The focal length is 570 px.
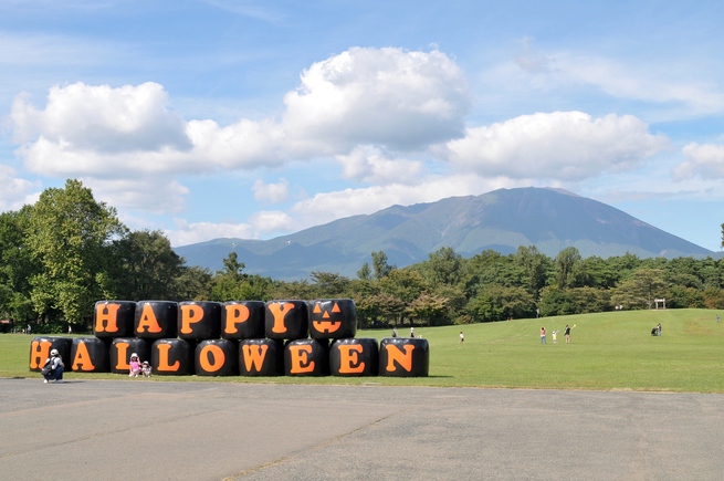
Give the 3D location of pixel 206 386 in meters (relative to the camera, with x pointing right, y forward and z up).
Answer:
(-5.17, 18.77, -4.84)

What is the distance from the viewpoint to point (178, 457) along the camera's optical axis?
30.4 feet

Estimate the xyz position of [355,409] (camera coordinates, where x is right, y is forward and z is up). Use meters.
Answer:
(-0.16, 13.94, -4.17)

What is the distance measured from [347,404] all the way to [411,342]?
7.02 m

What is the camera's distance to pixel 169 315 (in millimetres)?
23203

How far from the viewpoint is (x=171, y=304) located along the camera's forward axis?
23.5 meters

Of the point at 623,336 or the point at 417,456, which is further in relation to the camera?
the point at 623,336

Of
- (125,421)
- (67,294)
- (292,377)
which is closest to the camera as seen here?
(125,421)

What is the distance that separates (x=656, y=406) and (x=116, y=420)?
1293cm

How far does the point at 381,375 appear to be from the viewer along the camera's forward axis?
2156 cm

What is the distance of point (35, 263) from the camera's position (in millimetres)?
74500

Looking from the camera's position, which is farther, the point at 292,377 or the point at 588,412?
the point at 292,377

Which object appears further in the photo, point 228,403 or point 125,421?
point 228,403

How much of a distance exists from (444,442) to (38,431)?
8.10 metres

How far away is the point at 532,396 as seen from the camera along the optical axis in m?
16.1

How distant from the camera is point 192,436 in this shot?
10914 mm

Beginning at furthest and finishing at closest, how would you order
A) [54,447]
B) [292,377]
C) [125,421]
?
[292,377]
[125,421]
[54,447]

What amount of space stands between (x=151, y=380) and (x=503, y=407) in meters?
12.8

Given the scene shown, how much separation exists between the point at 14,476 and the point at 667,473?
9.42 meters

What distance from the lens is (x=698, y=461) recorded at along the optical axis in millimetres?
8781

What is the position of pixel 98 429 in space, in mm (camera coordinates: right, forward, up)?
(-5382, 11570, -3867)

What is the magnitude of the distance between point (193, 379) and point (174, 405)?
642 centimetres

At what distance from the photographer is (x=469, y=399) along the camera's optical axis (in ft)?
50.9
